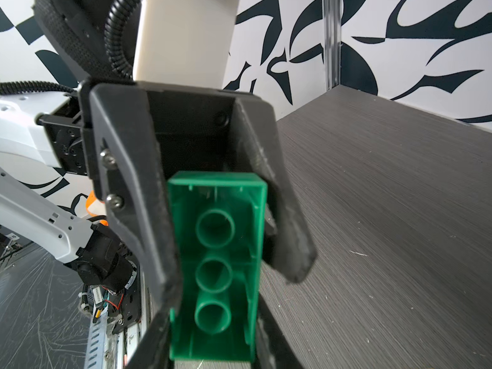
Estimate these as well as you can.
1. how far from the green lego brick at [220, 315] are the gripper tips right now
(Unit: mm)
about 16 millimeters
